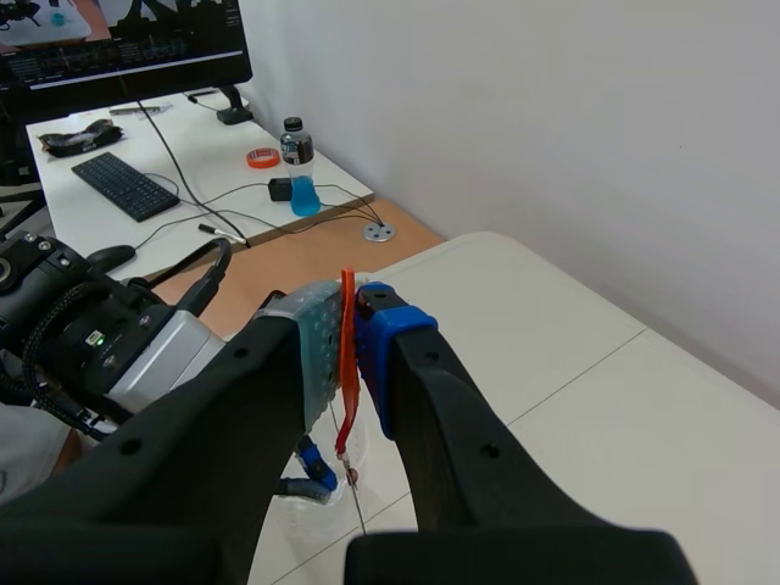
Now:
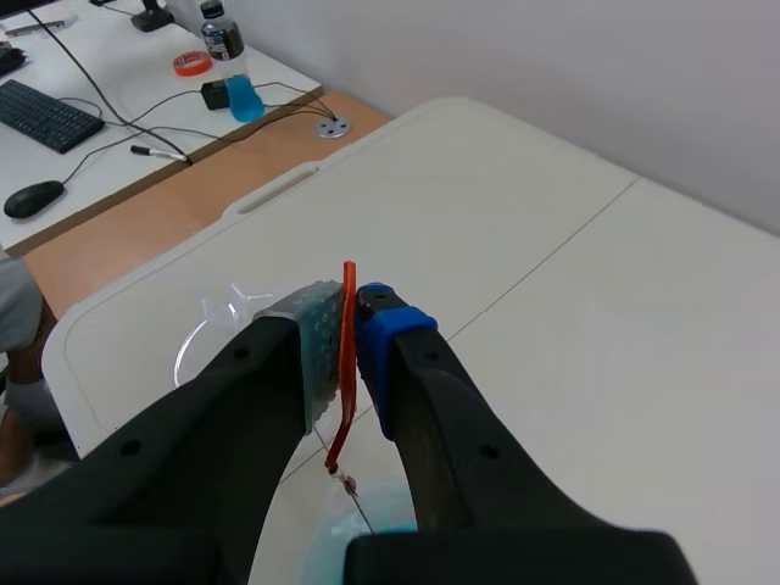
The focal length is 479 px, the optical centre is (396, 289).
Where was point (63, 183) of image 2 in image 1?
[136, 248]
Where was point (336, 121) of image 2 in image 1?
[383, 227]
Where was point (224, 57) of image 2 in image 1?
[295, 162]
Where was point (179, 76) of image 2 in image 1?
[250, 167]
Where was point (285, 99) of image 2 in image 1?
[340, 201]
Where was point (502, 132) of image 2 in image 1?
[531, 269]
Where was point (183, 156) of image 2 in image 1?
[243, 239]
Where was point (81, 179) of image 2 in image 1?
[151, 247]
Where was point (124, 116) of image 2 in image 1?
[198, 197]
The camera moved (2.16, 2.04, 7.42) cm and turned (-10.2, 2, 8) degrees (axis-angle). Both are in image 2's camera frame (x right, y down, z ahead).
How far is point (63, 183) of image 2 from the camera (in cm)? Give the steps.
In image 1: (136, 248)
Lens distortion: small
Without the rotation = (136, 248) rotated by (10.2, -2, -8) degrees = (98, 199)
Disparity in x = 98 - 63 = 35 px
Pixels from centre = 98 - 396 = -298 px
Depth = (focal length × move right - pixels from centre × move ahead) / disparity = (479 × 2.16 - (-298) × 7.42) / 35 = (1034.64 - (-2211.16)) / 35 = 3245.8 / 35 = 92.7 cm
